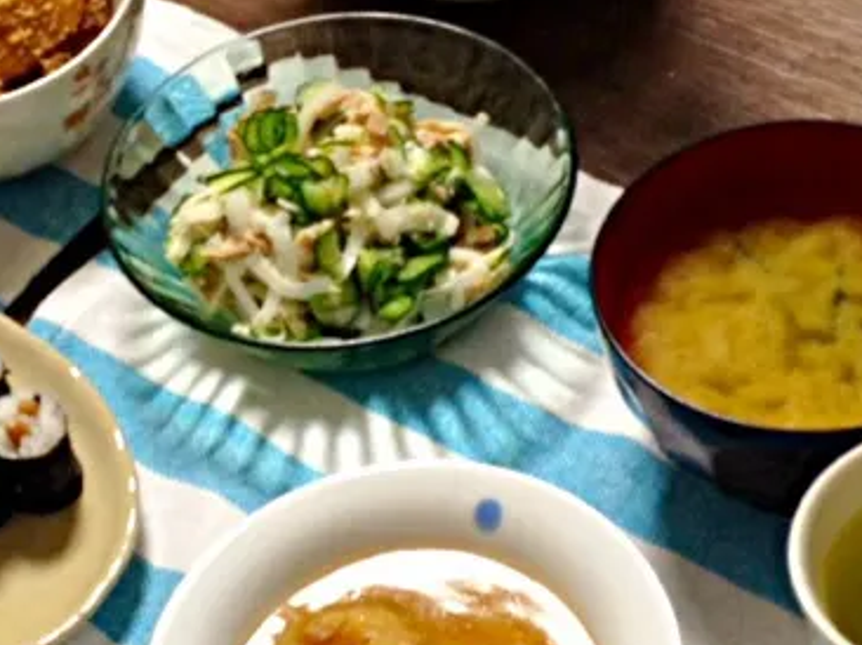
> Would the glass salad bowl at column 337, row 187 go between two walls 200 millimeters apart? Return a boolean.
true
